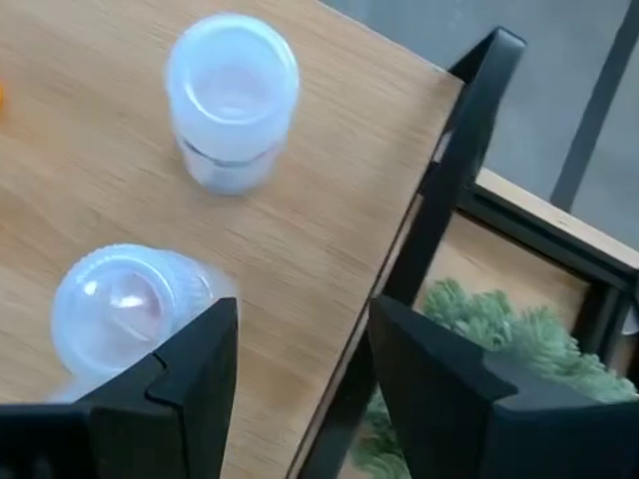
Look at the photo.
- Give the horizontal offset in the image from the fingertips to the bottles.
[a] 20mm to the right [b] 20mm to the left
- b
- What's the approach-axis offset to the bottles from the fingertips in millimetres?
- 19mm.
